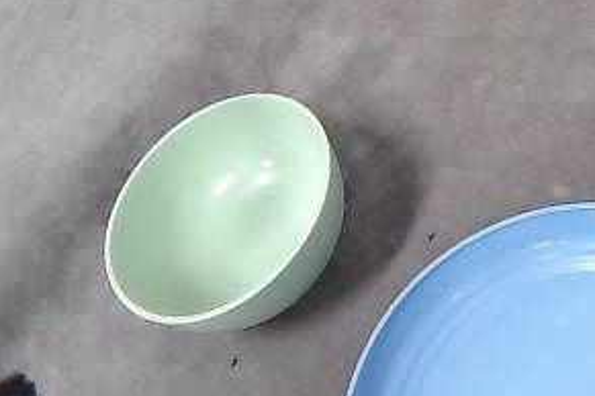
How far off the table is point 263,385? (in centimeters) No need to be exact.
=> ~0 centimeters
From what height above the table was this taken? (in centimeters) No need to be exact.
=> ~37 centimeters
